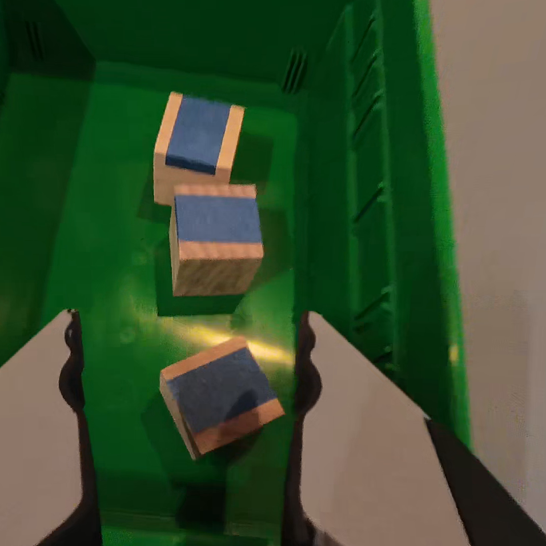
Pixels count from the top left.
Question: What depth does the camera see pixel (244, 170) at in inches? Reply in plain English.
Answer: It's 11.3 inches away.

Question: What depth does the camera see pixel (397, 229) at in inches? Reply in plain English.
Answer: It's 7.5 inches away.

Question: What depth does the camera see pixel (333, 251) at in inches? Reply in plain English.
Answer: It's 9.2 inches away.

